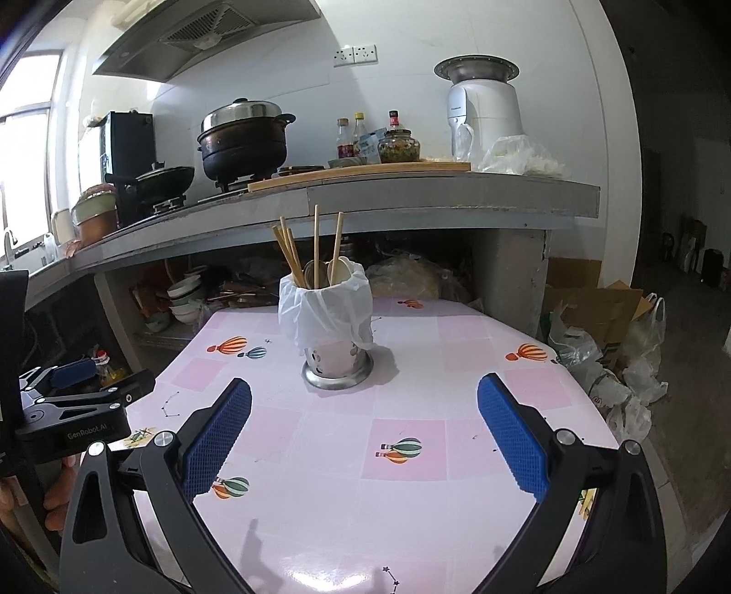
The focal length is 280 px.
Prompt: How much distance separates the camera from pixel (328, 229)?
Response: 564 mm

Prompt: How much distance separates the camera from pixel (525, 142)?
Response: 472 mm

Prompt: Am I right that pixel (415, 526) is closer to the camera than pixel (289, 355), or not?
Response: yep

